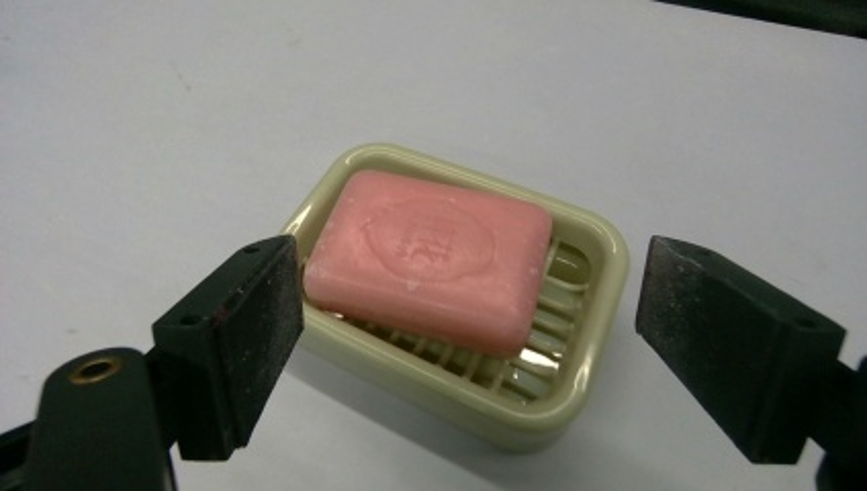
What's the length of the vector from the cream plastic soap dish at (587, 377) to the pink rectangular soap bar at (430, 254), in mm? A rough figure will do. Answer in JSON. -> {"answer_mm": 62}
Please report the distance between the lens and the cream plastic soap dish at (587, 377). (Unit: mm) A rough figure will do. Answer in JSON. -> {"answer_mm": 136}
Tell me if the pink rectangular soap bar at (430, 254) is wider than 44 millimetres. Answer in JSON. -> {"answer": true}
